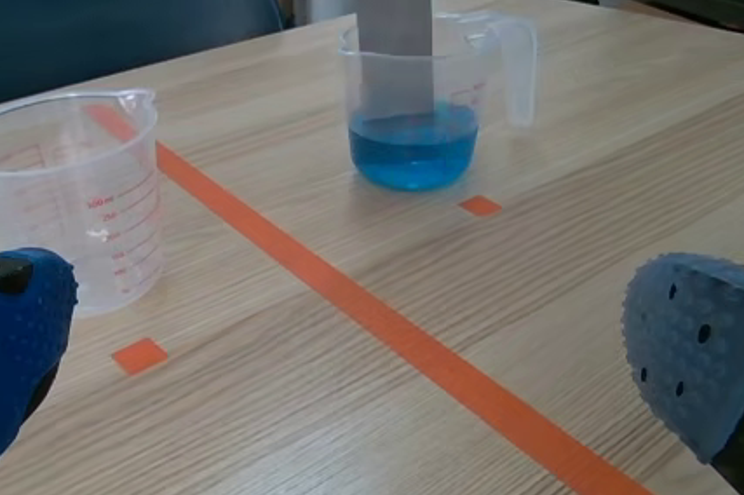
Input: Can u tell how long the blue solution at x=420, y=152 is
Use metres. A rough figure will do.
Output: It measures roughly 0.07 m.
